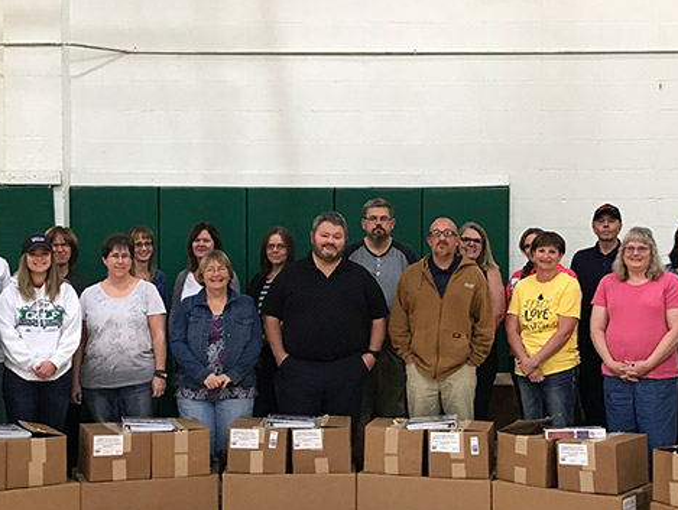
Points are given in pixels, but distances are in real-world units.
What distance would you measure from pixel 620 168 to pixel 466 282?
216 centimetres

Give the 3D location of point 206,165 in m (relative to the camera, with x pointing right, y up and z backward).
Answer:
(-0.89, 0.60, -7.06)

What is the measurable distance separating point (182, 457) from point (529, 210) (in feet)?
10.2

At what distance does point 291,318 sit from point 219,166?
1.96 metres

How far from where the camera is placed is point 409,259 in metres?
6.09

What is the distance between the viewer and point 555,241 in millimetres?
5468

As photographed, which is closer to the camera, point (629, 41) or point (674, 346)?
point (674, 346)

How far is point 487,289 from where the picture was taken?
17.9 feet

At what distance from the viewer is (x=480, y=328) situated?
5422 millimetres

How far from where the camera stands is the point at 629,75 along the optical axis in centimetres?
702

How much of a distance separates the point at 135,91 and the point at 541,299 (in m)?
3.18

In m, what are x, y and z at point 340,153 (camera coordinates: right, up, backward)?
(0.01, 0.67, -7.04)

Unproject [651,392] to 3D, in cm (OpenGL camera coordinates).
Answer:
(153, -67, -509)

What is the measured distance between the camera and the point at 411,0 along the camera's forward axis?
7.04 metres

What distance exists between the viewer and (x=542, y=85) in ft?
23.1

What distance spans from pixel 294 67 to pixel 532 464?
11.1 feet

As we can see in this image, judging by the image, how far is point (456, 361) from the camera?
537cm

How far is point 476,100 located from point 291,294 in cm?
232

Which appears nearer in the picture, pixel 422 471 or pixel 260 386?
pixel 422 471

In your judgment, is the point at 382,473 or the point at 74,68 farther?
the point at 74,68

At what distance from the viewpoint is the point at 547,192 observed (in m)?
7.03
